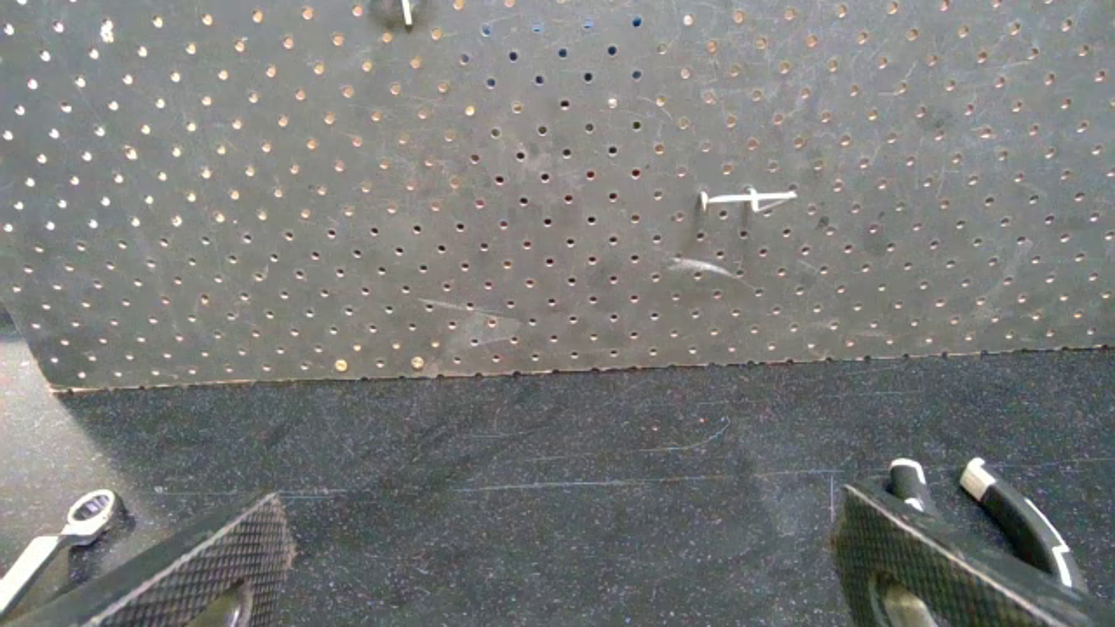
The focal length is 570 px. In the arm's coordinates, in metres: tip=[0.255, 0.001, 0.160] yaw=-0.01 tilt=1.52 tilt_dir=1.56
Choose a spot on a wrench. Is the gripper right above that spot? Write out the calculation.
Wrench: pixel (94, 507)
Spot straight below the gripper: below the image
Error right in the image ≈ -0.254 m
Error up in the image ≈ 0.126 m
Image right, in the arm's axes = (cos(yaw), sin(yaw)) = (cos(-0.01), sin(-0.01)) = (1.000, -0.010)
Image up, in the arm's axes = (-sin(yaw), cos(yaw)) = (0.010, 1.000)
Move = error right × image right + error up × image up = -0.254 × (1.000, -0.010) + 0.126 × (0.010, 1.000) = (-0.253, 0.129) m
Target = tip + move = (0.255, 0.001) + (-0.253, 0.129) = (0.002, 0.130) m
Distance to move = √((-0.253)² + 0.129²) = 0.284 m
Lined up (within 0.02 m)? 0.284 ≥ 0.02, so no
